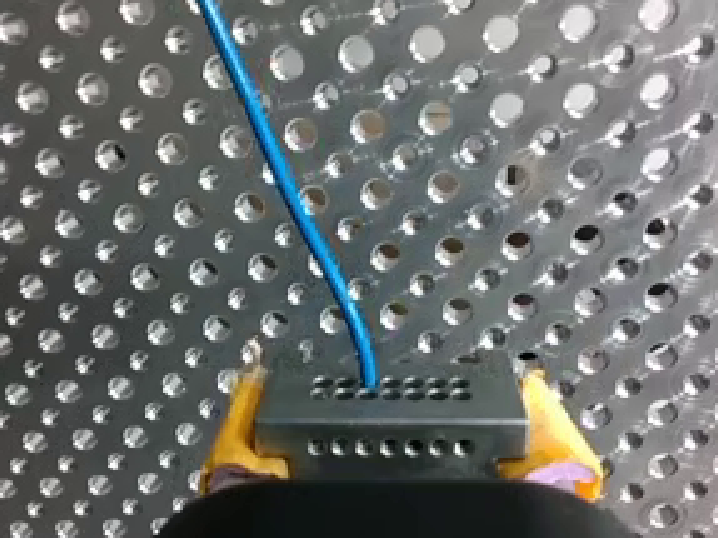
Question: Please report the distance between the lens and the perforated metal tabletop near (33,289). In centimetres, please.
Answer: roughly 25.8 cm

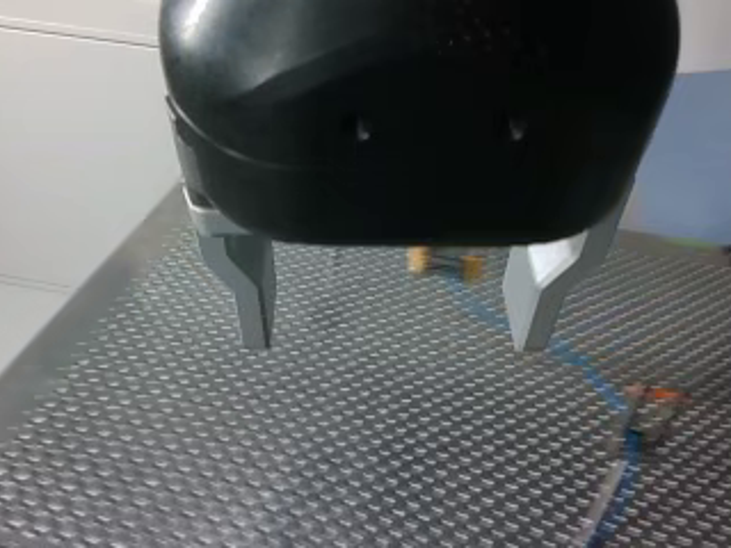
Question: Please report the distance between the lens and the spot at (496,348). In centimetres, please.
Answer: roughly 74.7 cm

